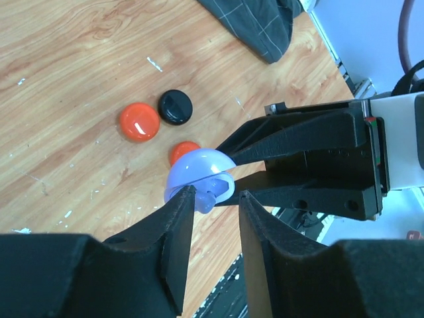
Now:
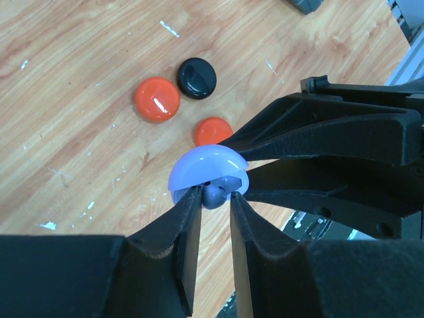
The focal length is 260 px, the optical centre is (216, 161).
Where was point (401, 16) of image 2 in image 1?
[346, 73]
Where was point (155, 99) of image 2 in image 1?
[137, 121]
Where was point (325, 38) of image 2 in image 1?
[285, 84]
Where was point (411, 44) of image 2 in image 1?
[355, 95]
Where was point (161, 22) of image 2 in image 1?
[148, 58]
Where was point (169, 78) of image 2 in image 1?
[152, 105]
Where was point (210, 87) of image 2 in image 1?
[186, 116]
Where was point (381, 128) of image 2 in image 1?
moved
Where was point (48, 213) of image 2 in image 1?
[24, 219]
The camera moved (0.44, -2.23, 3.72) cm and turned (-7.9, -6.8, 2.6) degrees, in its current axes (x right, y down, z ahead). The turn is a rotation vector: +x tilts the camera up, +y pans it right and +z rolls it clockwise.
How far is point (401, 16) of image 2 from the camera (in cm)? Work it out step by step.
In image 1: (346, 73)
Lens distortion: small
With the camera's turn undone = (346, 73) rotated by (7.9, 6.8, -2.6) degrees = (392, 15)
Shift in x = 392 − 401 = -9 px, too small to triangulate
Depth ≈ 52.7 cm
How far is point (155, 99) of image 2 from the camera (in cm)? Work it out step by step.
In image 1: (137, 121)
Lens distortion: small
With the camera's turn undone = (137, 121) rotated by (7.9, 6.8, -2.6) degrees = (165, 88)
Shift in y = 88 − 99 = -11 px
Pixels from centre = 88 − 161 = -73 px
Depth = (focal length × move down − pixels from centre × move ahead) / shift = (260 × (-2.23) − (-73) × 3.72) / (-11) = (-579.8 − (-271.56)) / (-11) = -308.24 / (-11) = 28.0 cm
